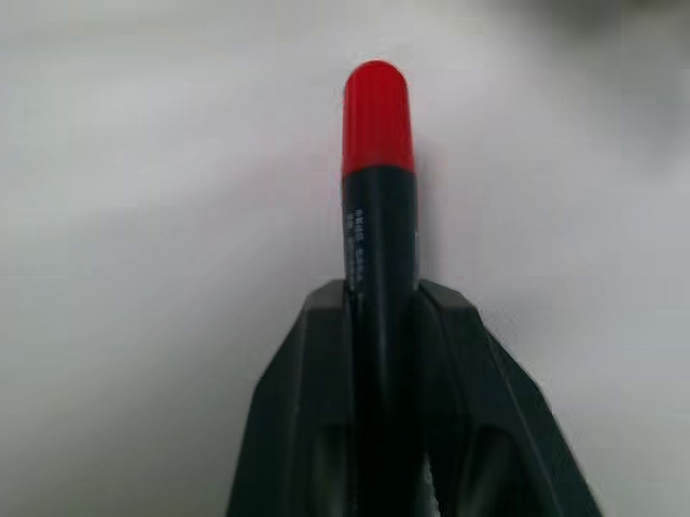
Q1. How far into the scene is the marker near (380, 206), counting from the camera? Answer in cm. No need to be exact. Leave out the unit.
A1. 9

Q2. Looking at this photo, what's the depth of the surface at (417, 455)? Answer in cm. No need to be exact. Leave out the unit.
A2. 7

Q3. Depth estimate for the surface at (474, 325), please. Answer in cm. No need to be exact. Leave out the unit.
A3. 7

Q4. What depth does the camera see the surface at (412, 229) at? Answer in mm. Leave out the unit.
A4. 89

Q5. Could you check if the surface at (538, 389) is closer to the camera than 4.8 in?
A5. yes

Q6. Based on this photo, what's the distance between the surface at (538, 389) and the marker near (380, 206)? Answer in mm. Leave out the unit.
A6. 44

